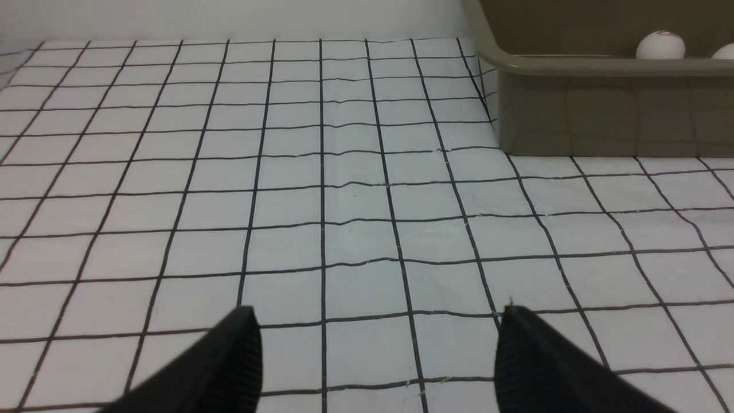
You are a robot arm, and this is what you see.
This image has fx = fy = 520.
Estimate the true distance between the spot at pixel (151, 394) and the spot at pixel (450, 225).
10.7 in
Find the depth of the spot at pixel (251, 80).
18.8 in
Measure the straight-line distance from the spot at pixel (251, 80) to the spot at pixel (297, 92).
1.9 in
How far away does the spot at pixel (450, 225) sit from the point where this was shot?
13.2 in
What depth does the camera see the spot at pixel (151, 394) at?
3.1 in
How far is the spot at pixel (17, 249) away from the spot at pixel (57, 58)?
10.5 in
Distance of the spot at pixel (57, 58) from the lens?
19.7 in
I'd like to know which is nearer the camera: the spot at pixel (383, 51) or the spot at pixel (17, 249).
the spot at pixel (17, 249)
